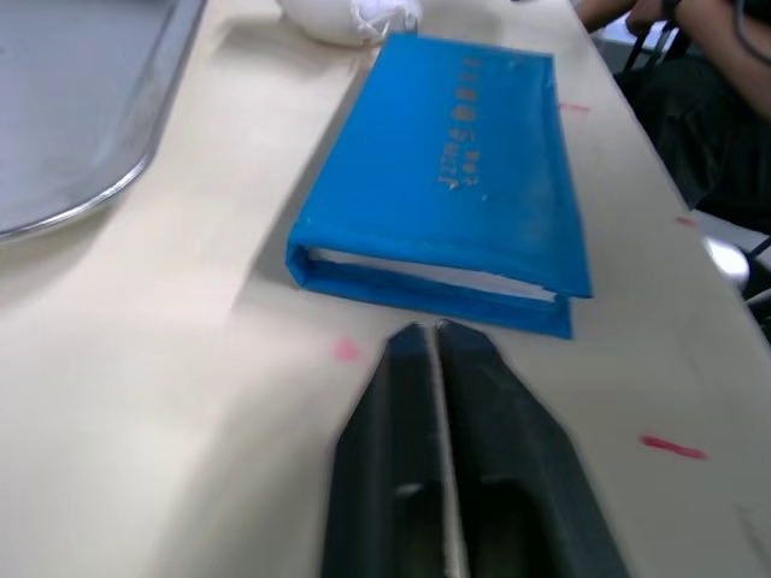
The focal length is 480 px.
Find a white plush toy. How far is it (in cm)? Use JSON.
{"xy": [349, 23], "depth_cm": 23.8}
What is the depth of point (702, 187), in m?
0.828
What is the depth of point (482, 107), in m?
0.183
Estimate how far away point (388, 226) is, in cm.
12.9
